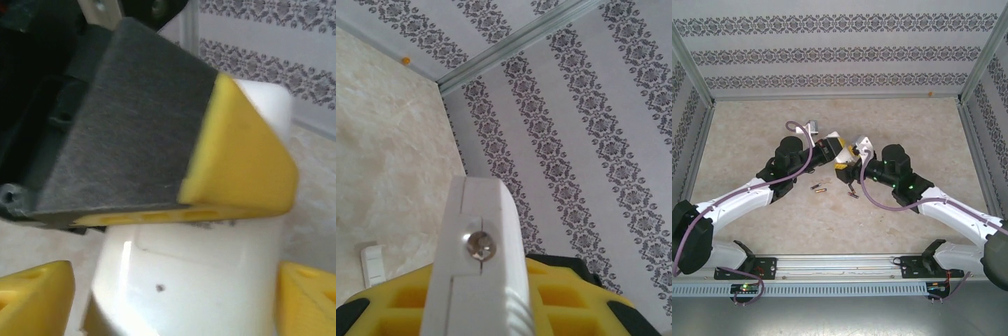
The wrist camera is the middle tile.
**Question:** The white remote control at pixel (476,231) within 20 mm of the fingers' ends? (Y/N)
**Answer:** N

